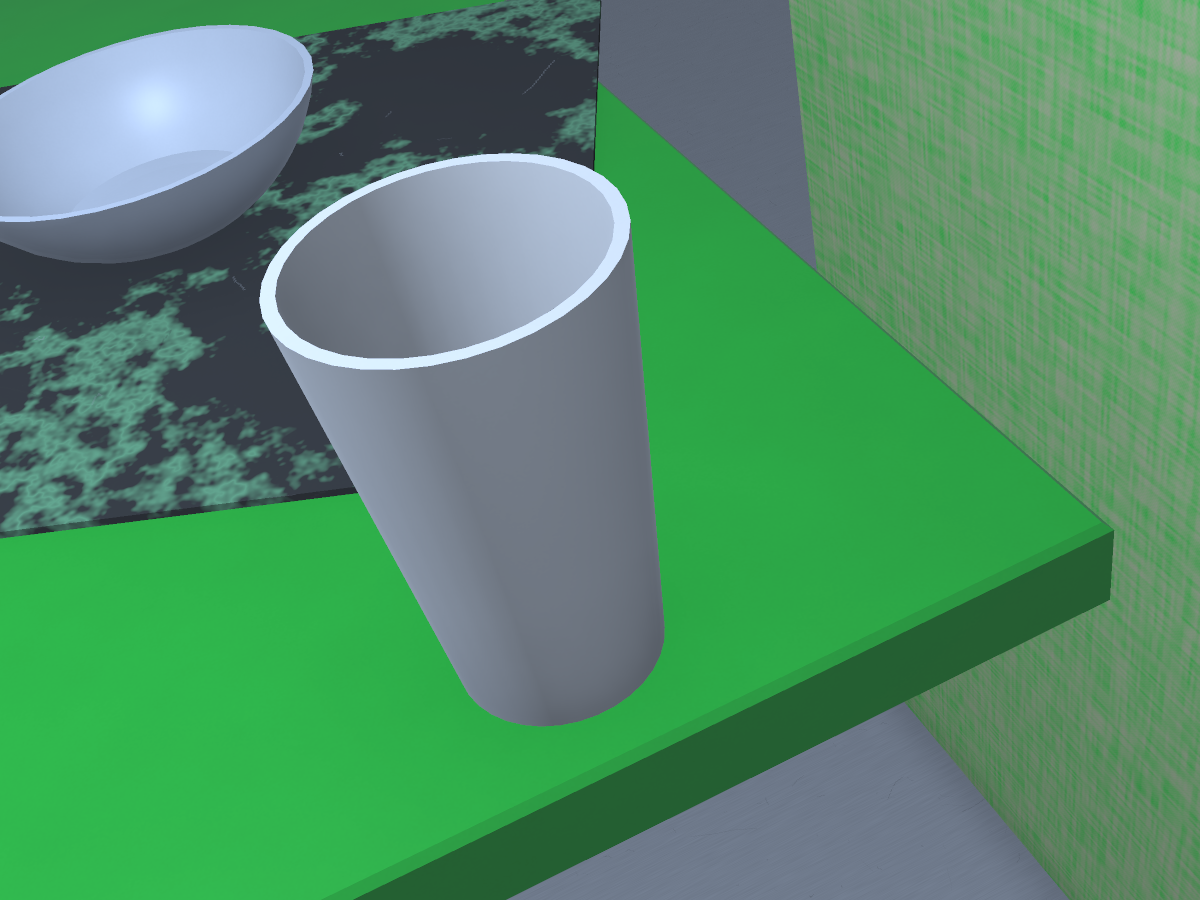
The cup at 492,426 appears at a camera distance of 25 cm.
In the real scene, the bowl at 149,141 and the cup at 492,426 are separated by 36 cm, point to point.
From the viewpoint of this photo, point 680,655 is 33 cm away.
